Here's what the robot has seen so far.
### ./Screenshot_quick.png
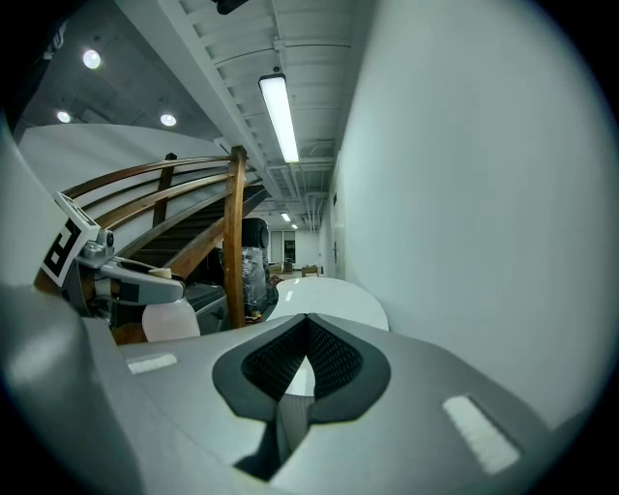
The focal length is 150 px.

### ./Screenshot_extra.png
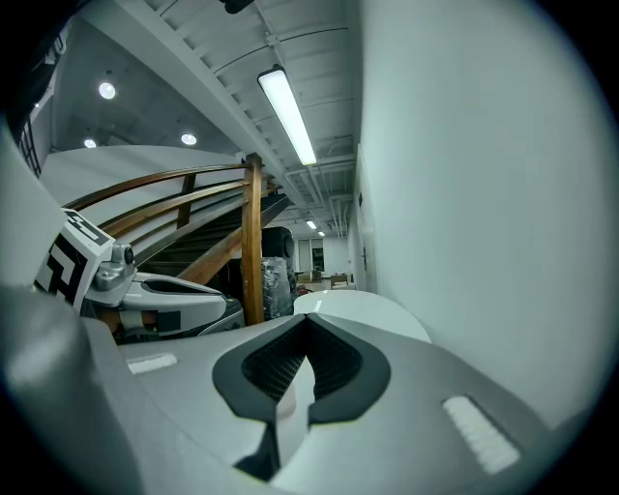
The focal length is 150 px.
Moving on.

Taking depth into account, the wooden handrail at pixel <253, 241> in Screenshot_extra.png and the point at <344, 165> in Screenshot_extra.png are 149.6 cm apart.
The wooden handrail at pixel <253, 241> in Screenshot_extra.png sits 138.0 cm from the camera.
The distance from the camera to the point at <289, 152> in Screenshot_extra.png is 175.7 cm.
